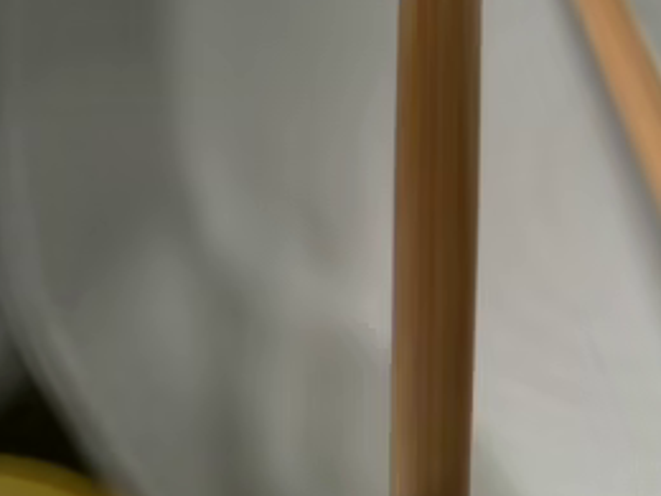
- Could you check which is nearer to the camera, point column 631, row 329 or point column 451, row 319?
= point column 451, row 319
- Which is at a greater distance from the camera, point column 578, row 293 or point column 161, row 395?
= point column 161, row 395
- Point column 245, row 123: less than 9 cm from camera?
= No.
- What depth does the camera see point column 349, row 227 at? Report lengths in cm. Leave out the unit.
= 12.8
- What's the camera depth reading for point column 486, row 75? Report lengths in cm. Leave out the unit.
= 11.5
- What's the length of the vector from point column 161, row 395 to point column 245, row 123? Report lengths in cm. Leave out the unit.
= 4.8
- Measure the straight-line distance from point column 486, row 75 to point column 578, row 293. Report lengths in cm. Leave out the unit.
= 3.5
